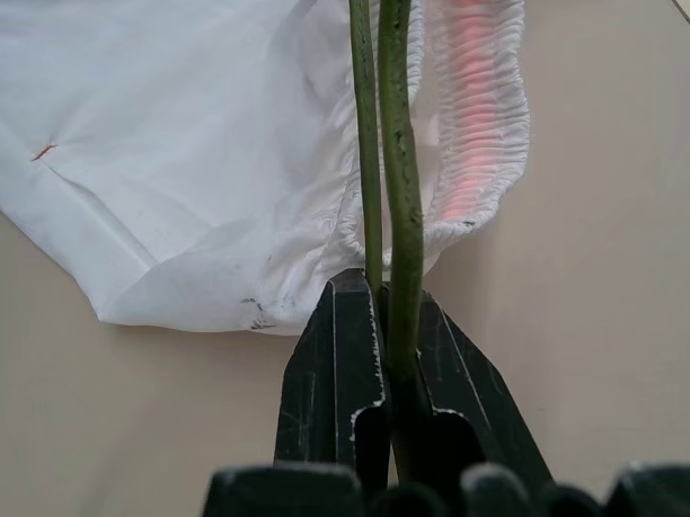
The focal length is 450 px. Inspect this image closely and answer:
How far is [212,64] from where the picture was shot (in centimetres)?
20.9

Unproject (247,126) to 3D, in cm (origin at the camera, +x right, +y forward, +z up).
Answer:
(-4.3, 19.7, 5.9)

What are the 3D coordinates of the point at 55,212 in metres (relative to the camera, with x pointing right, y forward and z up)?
(-0.115, 0.175, 0.019)

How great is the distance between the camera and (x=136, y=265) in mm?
167

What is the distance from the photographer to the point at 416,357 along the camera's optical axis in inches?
2.54

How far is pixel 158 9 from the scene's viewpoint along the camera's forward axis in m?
0.220

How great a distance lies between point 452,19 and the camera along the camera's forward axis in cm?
11.8

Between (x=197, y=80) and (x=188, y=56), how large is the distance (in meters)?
0.015

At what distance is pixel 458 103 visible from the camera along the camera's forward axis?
12.4 cm

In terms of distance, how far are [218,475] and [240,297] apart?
0.073 metres

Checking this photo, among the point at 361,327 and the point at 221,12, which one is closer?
the point at 361,327

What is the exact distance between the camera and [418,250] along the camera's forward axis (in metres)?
0.064

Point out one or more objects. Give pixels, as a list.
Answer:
- wire (403, 160)

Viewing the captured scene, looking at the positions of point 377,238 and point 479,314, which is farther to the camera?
point 479,314

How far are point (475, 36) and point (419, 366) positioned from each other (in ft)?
0.317

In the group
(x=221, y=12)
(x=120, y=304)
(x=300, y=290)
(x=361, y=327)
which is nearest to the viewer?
(x=361, y=327)

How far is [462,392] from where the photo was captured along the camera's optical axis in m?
0.060

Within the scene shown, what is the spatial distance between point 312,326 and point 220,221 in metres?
0.121
